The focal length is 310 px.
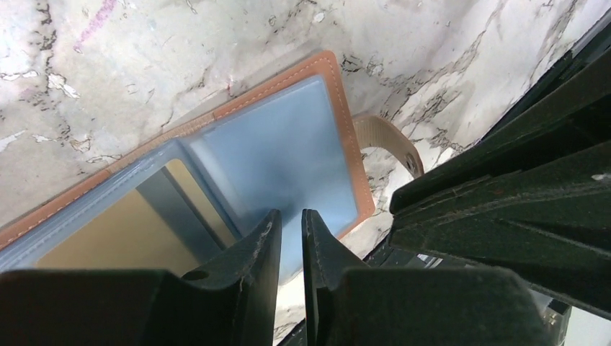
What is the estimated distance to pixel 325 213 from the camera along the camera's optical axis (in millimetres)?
169

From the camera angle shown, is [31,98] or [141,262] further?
[141,262]

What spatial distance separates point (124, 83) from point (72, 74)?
0.047ft

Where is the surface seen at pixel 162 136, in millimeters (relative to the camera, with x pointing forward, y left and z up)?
(118, 56, 15)

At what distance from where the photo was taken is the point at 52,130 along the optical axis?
101mm

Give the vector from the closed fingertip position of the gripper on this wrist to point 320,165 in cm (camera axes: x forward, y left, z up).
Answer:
(0.5, -1.3, 2.4)

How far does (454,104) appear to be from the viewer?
21.5 centimetres

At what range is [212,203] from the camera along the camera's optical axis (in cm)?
13.1

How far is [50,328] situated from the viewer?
0.097 feet

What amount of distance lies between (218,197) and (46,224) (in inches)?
2.28

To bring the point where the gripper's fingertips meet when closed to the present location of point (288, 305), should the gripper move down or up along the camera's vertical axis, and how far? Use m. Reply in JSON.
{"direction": "down", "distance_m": 0.061}

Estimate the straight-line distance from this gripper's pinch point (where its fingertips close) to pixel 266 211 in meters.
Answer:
0.013

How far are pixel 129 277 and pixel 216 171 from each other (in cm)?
9.7

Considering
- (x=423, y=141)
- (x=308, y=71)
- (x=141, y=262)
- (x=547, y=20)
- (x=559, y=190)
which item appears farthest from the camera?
(x=547, y=20)

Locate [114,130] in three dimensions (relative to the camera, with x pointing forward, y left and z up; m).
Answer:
(0.110, 0.069, 0.017)

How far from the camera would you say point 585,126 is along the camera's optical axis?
8.6cm

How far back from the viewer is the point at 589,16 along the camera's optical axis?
28.0 cm

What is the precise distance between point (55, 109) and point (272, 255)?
0.277 feet

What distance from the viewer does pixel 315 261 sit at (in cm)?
8.5

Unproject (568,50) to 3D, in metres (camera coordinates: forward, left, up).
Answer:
(0.282, -0.237, 0.116)

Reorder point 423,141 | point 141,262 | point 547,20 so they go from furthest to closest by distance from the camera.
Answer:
point 547,20, point 423,141, point 141,262

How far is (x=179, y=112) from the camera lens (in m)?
0.120

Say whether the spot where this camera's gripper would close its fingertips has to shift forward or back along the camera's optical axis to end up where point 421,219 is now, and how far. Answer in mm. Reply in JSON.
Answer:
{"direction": "back", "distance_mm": 48}

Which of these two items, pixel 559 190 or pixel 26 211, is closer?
pixel 559 190

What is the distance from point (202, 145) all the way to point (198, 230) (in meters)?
0.036

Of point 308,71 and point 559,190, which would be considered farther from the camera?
point 308,71
